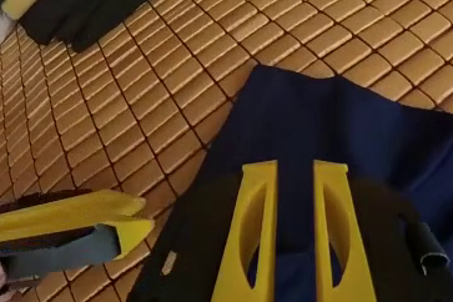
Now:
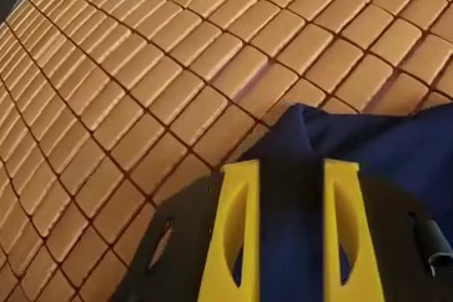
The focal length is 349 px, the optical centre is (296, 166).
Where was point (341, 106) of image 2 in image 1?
out of view
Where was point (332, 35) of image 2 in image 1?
out of view
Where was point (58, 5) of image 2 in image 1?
out of view
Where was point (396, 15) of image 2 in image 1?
out of view
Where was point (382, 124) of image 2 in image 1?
out of view
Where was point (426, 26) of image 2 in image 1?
out of view
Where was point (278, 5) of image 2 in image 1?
out of view
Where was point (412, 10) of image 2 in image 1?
out of view
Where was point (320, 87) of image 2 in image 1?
out of view
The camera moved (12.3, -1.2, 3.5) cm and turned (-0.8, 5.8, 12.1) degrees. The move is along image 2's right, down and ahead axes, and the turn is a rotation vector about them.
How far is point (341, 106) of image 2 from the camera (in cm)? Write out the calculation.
Same point in image 1: out of view, so can't triangulate
Estimated depth ≈ 19.7 cm
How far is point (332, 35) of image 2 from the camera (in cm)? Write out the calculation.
Same point in image 1: out of view, so can't triangulate
Estimated depth ≈ 21.7 cm
